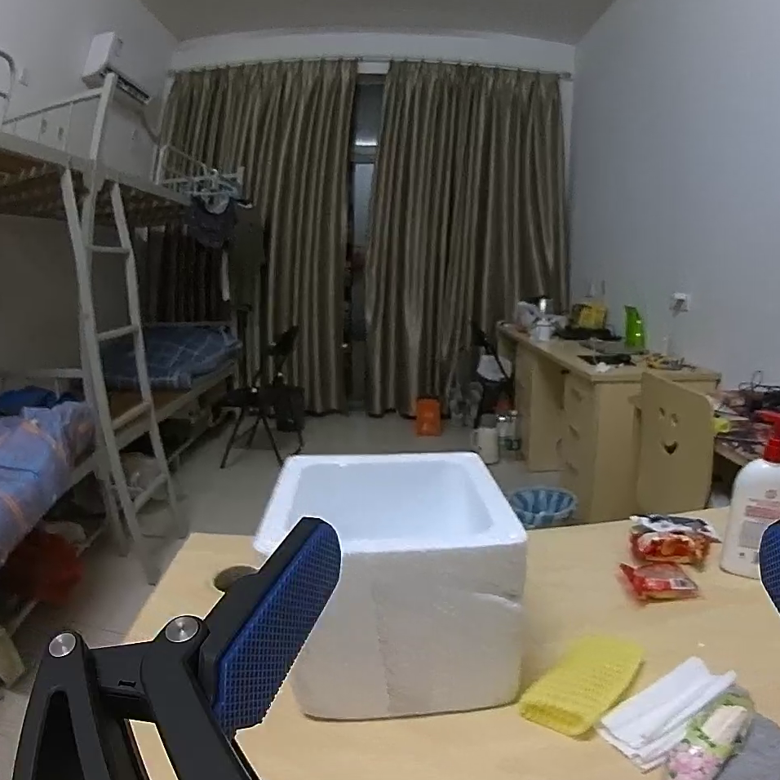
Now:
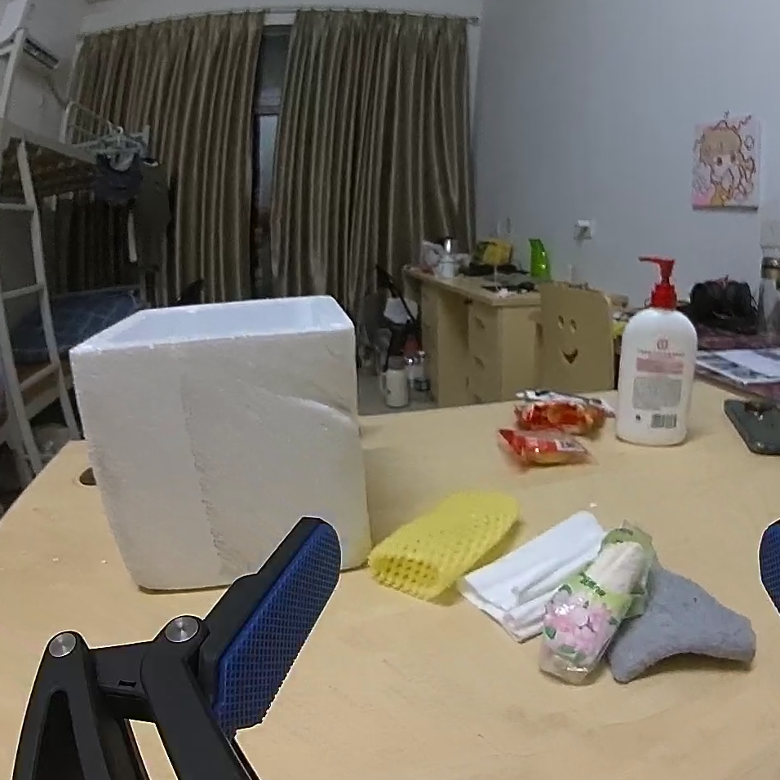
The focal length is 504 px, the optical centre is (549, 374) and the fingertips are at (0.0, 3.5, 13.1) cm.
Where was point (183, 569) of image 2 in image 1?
[351, 706]
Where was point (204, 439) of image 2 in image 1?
[390, 622]
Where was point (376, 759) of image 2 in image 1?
out of view
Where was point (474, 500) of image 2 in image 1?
[606, 648]
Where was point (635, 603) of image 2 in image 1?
[735, 748]
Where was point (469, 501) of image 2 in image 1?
[602, 649]
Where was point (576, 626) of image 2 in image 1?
[692, 770]
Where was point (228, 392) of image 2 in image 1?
[416, 590]
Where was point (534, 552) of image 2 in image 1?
[655, 696]
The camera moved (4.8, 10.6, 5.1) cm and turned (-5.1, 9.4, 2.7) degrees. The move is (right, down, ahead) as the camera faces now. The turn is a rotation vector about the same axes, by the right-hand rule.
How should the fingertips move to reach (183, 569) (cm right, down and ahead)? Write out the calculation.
In image 1: (351, 706)
Lens distortion: too large to triangulate
Estimated depth ~ 23.5 cm
Right of the camera ~ -22.8 cm
Down from the camera ~ 12.2 cm
From the fingertips = (right, down, depth) - fingertips = (-22.8, 12.2, 23.5) - (0.0, 3.5, 13.1) = (-22.8, 8.7, 10.4) cm
Between the fingers? no
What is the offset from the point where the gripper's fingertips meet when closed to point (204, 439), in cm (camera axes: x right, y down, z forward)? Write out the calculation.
In image 1: (390, 622)
Lens distortion: too large to triangulate
Estimated depth ~ 22.9 cm
Right of the camera ~ -19.1 cm
Down from the camera ~ 3.6 cm
From the fingertips = (right, down, depth) - fingertips = (-19.1, 3.6, 22.9) - (0.0, 3.5, 13.1) = (-19.1, 0.1, 9.8) cm
Between the fingers? no
